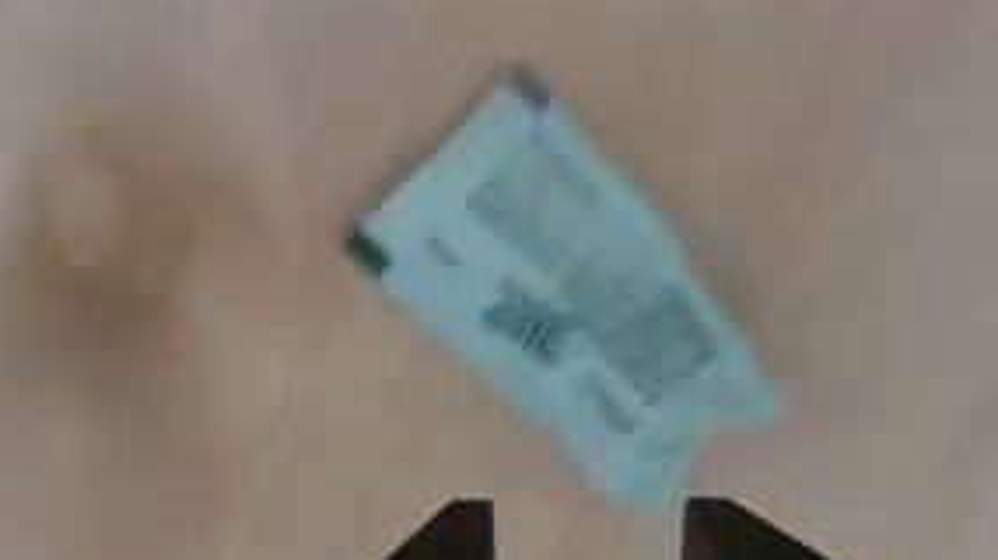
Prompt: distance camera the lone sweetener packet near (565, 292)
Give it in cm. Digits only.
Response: 16.4

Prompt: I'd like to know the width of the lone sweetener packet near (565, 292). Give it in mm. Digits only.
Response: 34

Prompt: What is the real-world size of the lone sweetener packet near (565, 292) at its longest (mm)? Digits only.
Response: 59

